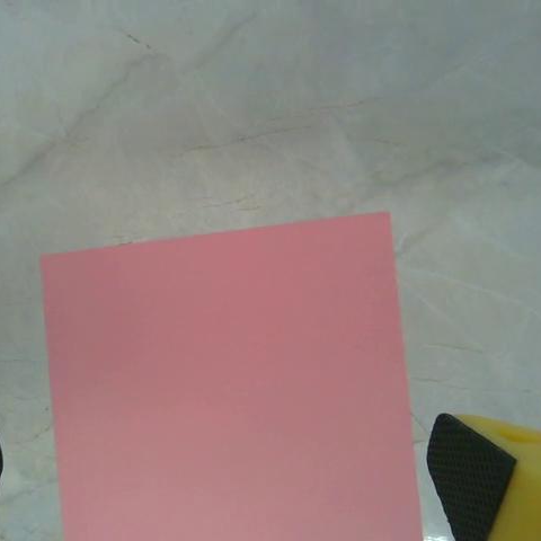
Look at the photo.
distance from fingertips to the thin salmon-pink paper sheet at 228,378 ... 0.14 m
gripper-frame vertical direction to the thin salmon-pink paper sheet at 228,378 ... down
